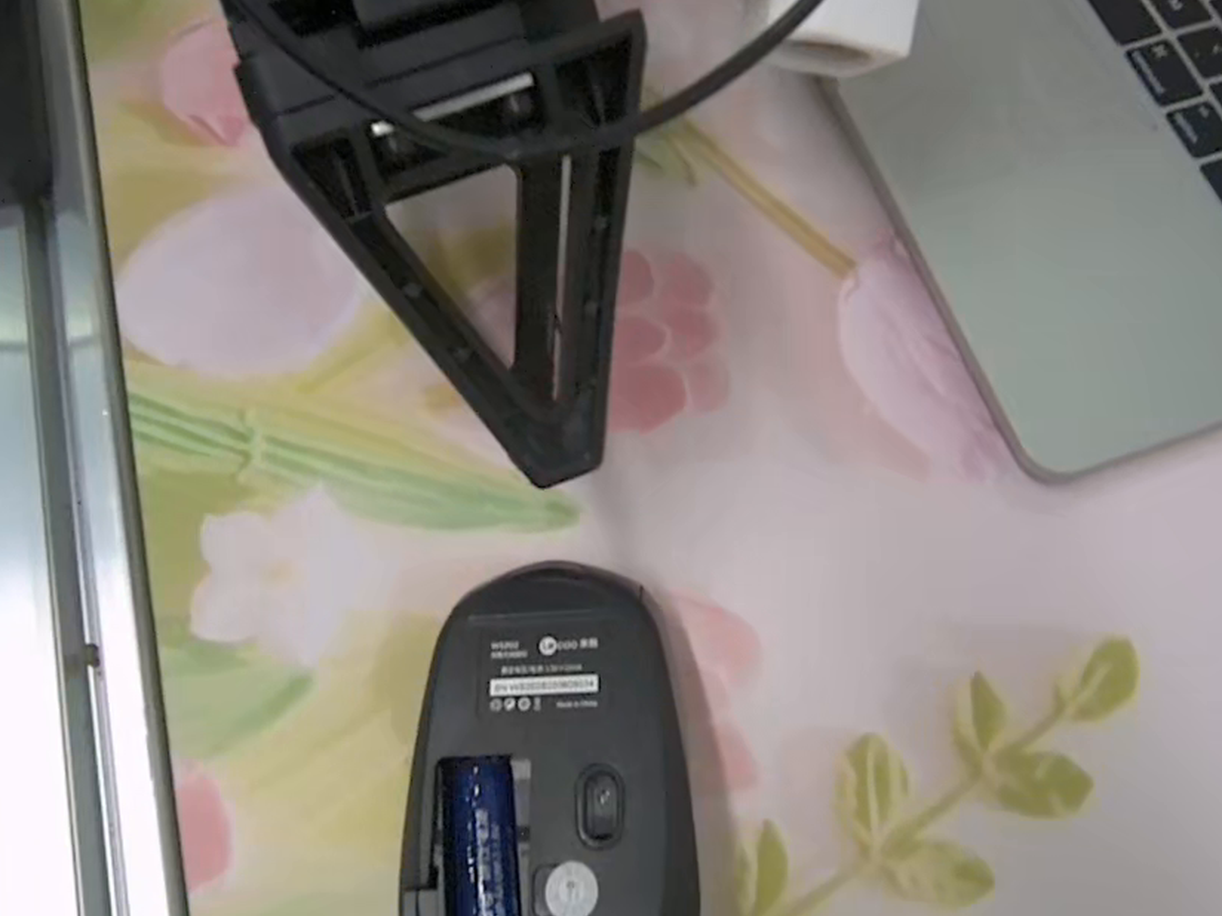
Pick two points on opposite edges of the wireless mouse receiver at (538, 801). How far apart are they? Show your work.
Physical size ≈ 5.8 cm
Edge pixels: (407, 812), (688, 789)
Size in the image = sqrt((688 - 407)^2 + (812 - 789)^2) = 282 px
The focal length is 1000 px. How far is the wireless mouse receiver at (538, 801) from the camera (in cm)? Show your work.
Distance from the camera = focal length * physical size / size in the image = 1000 * 5.8 / 282 = 20.6 cm
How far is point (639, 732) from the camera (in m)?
0.206
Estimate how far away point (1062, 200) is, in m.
0.290
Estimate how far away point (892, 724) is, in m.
0.240
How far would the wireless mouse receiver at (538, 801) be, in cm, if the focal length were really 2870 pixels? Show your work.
Distance from the camera = focal length * physical size / size in the image = 2870 * 5.8 / 282 = 59.0 cm
